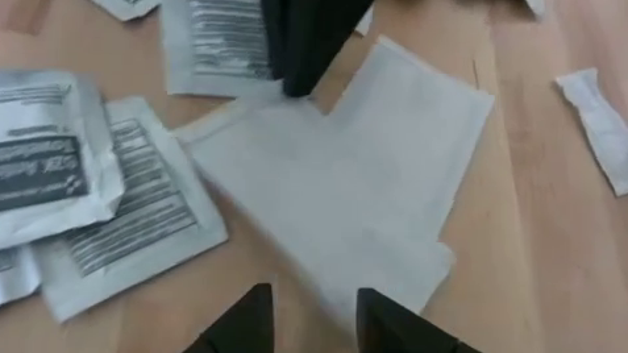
Prompt: Which side of the narrow pale strip is the inner side, facing the plain white packet at (x=357, y=187), in the image, right or left? Return JSON.
Response: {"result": "left"}

Prompt: Which is horizontally closer to the image's left edge, the narrow pale strip or the plain white packet at (x=357, y=187)? Return JSON.
Response: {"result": "the plain white packet"}

Prompt: A scan reads the image's pixels row by row starting from the bottom. Which does it reach first, the plain white packet at (x=357, y=187) or the narrow pale strip? Return JSON.
Response: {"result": "the plain white packet"}

Prompt: If the picture loses rows of pixels from its bottom, does the narrow pale strip outlast the plain white packet at (x=357, y=187)? Return JSON.
Response: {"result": "yes"}

